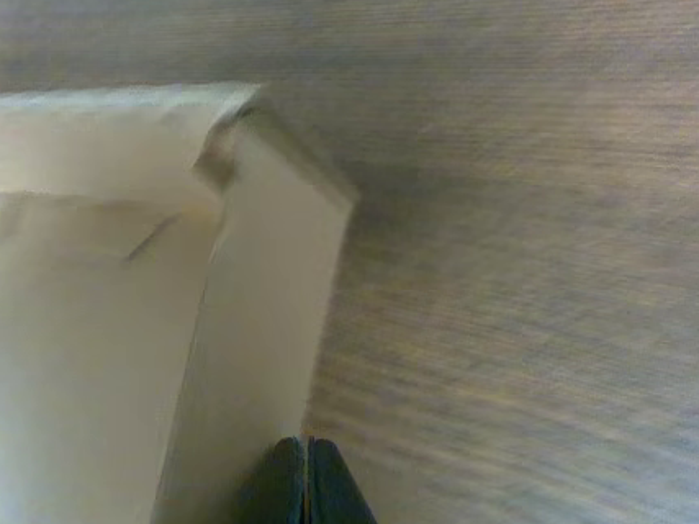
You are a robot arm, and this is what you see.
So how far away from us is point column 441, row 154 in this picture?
185mm
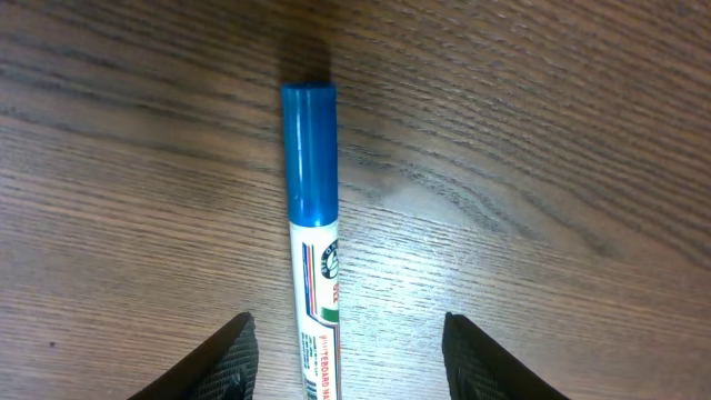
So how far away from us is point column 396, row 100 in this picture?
104mm
